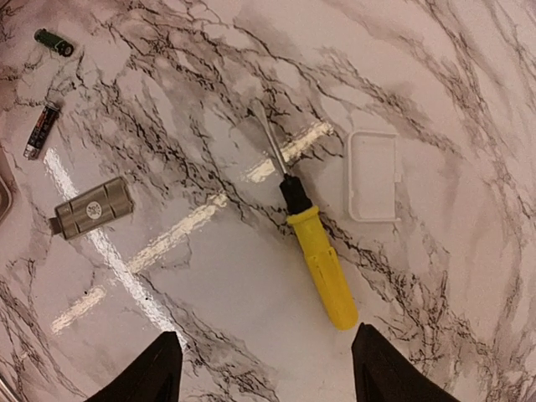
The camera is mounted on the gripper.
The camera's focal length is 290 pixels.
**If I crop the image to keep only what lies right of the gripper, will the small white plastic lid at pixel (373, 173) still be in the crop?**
yes

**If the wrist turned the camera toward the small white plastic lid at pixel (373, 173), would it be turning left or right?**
right

